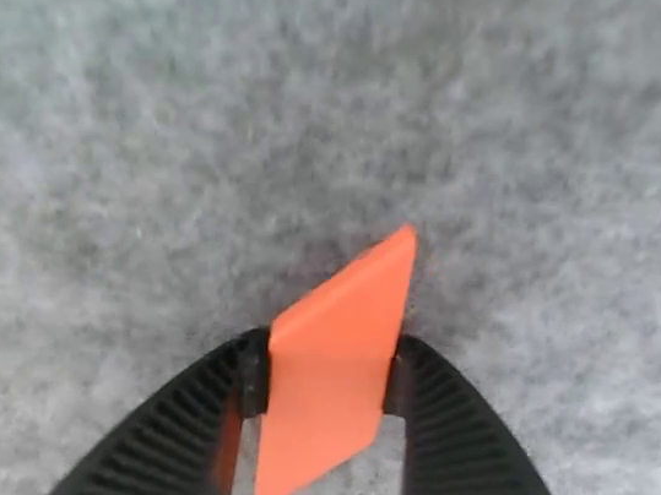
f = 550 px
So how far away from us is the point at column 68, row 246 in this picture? 10.9 centimeters
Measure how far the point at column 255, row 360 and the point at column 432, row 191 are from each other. 4.8 centimeters
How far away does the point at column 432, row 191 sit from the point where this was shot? 10.6 centimeters
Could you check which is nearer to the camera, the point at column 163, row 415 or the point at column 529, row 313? the point at column 163, row 415
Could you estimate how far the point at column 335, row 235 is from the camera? 10.9 centimeters
